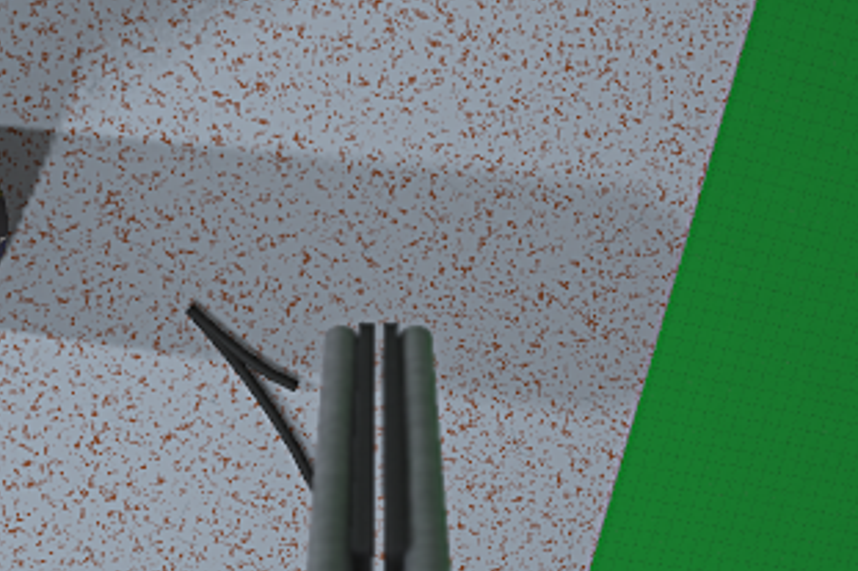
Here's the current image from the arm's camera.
How far does the surface at 324,238 sit from the gripper fingertips? A rough figure will do. Reply in plain English. The gap from the gripper tips to the surface at 324,238 is around 8 inches.
